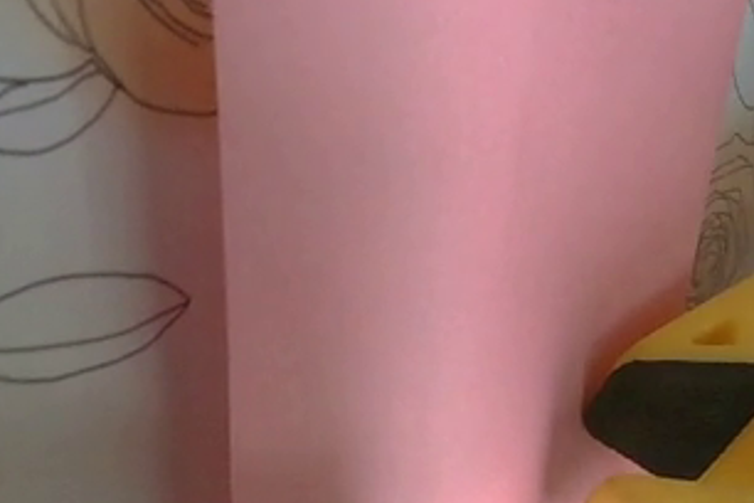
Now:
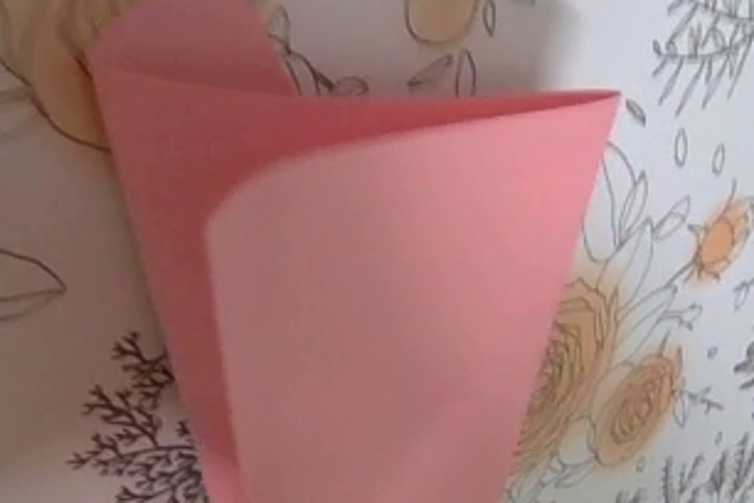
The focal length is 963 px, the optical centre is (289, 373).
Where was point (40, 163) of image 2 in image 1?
[130, 153]
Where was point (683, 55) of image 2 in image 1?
out of view
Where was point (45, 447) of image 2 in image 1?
[205, 492]
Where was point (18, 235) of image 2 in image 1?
[123, 250]
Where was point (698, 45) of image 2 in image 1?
out of view
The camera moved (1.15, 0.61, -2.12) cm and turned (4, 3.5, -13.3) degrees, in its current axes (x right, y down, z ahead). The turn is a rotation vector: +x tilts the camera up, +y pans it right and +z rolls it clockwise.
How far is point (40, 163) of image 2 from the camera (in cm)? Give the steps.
In image 1: (130, 153)
Lens distortion: small
With the camera's turn undone = (130, 153) rotated by (-4, -3.5, 13.3) degrees = (119, 183)
Parallax in x = 119 − 40 = 79 px
Pixels from centre = 119 − 289 = -170 px
Depth = (focal length × move right − pixels from centre × move ahead) / parallax = (963 × 1.15 − (-170) × (-2.12)) / 79 = (1107.45 − 360.4) / 79 = 747.05 / 79 = 9.5 cm
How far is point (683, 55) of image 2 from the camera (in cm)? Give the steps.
In image 1: out of view, so can't triangulate
Depth ≈ 15.7 cm
